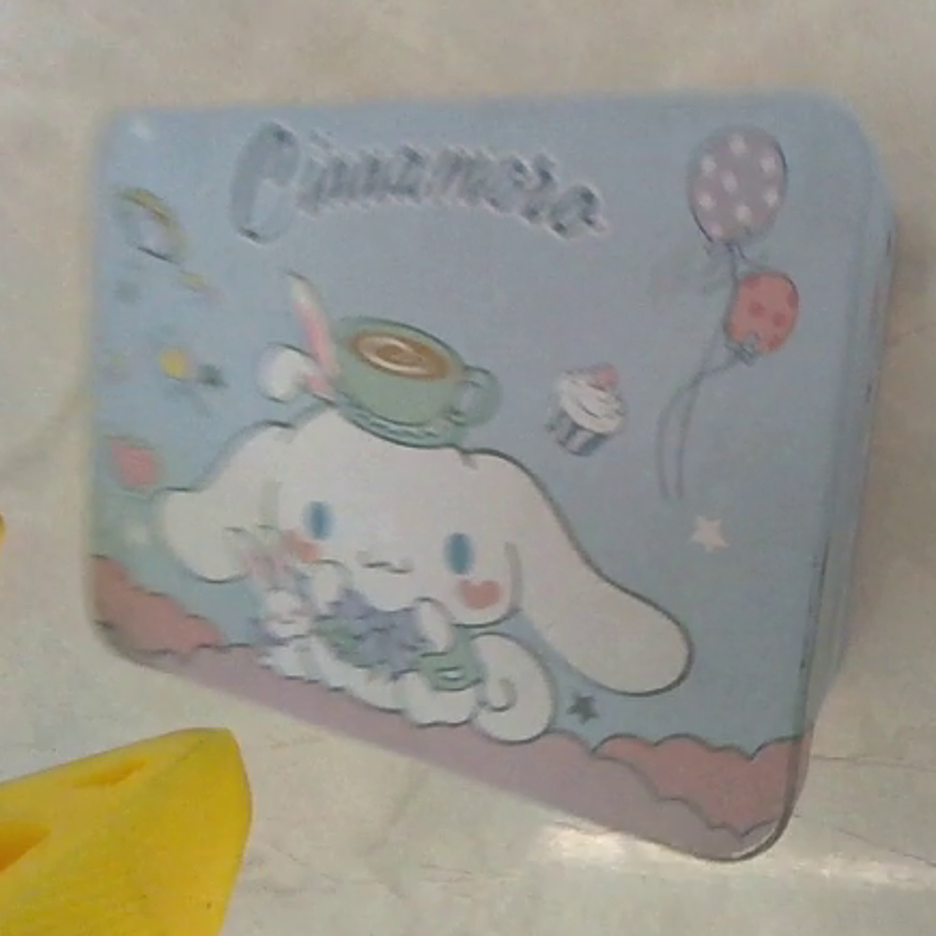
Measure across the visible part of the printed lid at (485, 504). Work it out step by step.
Real size: about 12.7 cm
Edge pixels: (478, 777), (497, 102)
Apparent size = sqrt((497 - 478)^2 + (777 - 102)^2) = 675 px
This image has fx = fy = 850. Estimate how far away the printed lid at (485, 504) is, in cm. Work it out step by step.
Distance = focal length * real size / apparent size = 850 * 12.7 / 675 = 16.0 cm
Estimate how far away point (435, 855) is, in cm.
26.9
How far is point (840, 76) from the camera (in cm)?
19.4
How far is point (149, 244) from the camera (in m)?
0.186
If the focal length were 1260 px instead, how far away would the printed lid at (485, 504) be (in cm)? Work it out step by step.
Distance = focal length * real size / apparent size = 1260 * 12.7 / 675 = 23.7 cm
